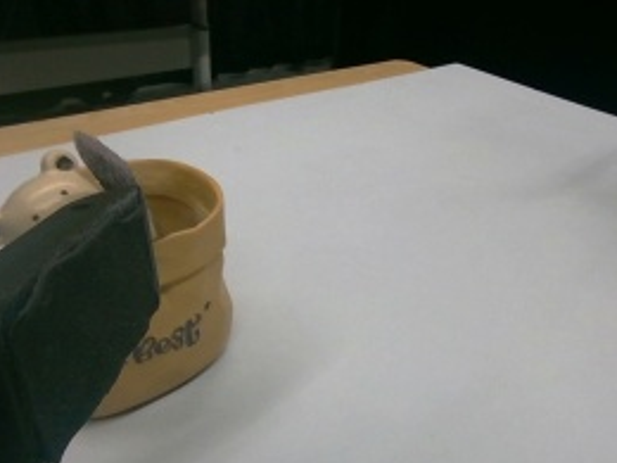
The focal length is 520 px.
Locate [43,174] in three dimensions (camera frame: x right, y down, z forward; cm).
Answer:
(-8.0, -1.7, 16.6)

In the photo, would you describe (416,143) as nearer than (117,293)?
No

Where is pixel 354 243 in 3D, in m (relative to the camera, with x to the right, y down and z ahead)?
(0.030, 0.008, 0.329)

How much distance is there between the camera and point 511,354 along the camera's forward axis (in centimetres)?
25.3

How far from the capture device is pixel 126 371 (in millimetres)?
203

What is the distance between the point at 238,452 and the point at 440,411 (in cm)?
8.7

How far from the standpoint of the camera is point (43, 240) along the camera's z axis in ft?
0.236

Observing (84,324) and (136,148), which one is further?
(136,148)

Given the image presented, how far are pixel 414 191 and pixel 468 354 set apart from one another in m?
0.168

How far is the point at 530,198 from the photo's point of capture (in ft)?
1.293

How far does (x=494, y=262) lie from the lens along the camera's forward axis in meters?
0.319

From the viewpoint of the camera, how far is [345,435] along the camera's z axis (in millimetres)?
212

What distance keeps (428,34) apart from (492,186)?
1.107m

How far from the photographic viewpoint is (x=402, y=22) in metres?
1.450

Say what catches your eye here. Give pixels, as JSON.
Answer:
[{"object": "pot", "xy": [164, 297]}]

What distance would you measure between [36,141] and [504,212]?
15.30 inches

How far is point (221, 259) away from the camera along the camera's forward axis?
0.215 metres
